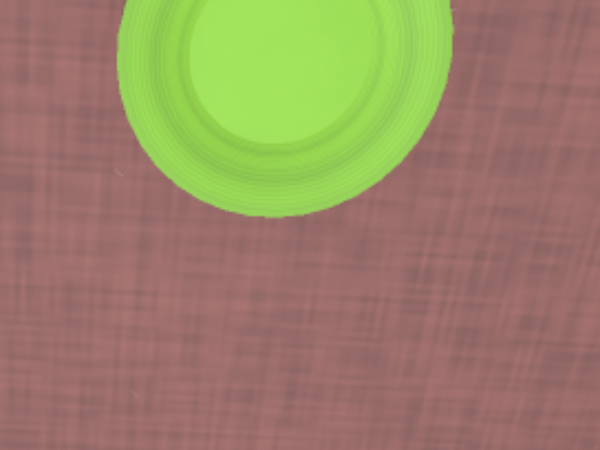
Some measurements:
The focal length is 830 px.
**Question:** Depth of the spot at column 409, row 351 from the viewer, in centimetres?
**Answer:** 43.8

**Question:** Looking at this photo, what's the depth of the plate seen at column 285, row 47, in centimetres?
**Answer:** 36.4

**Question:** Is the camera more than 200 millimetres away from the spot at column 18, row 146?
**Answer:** yes

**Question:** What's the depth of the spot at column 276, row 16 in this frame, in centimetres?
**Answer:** 35.9

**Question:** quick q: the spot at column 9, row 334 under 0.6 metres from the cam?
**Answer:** yes

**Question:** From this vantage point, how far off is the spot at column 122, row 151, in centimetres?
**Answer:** 37.0

